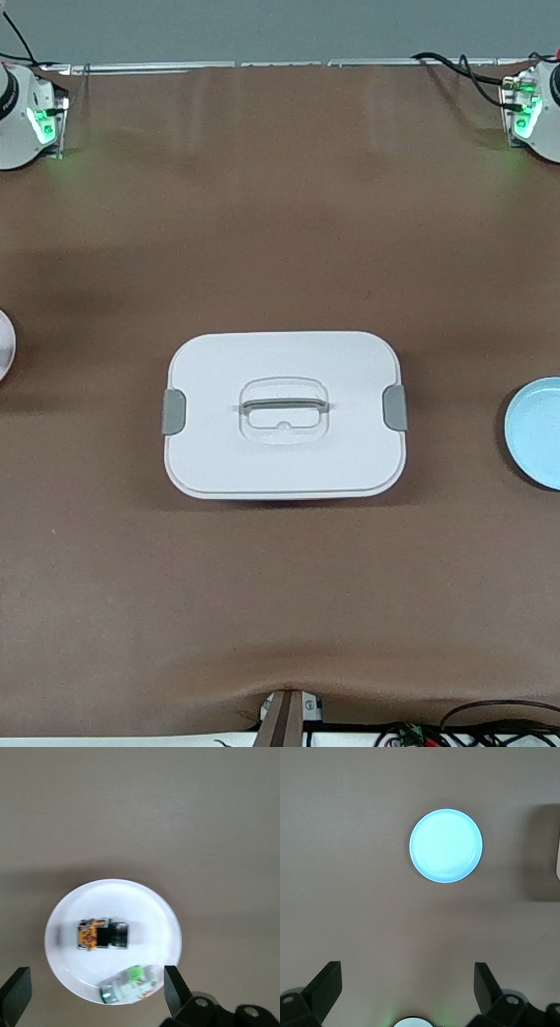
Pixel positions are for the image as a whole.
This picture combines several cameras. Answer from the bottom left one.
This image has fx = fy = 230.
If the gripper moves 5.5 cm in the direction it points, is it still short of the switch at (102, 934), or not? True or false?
True.
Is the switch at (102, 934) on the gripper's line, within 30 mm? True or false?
True.
